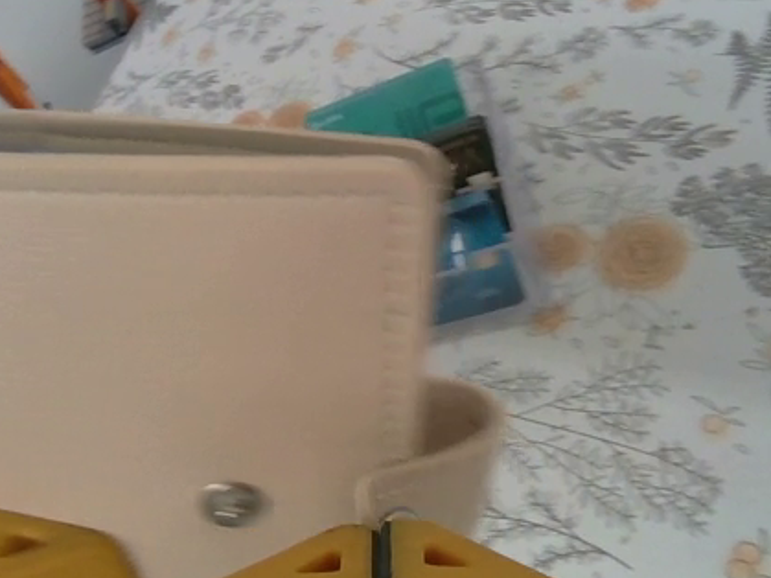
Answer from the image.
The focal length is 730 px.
### camera fixed. does the metal stud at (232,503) move left or right to get centred horizontally?
Right

### Taking the teal credit card as the fixed target, in which direction, right or left, must the metal stud travel within the frame?
Right

### Would moving the gripper left take it toward the tan cover at (138,313)?
Yep

### From where the camera sits, is the metal stud farther or closer than the teal credit card?
Closer

### Would a 2 cm forward shift leave the gripper's fingertips short of the tan cover at (138,313)?
Nope

### Starting at the metal stud in the picture, would you move down or up to reach the teal credit card?
Up

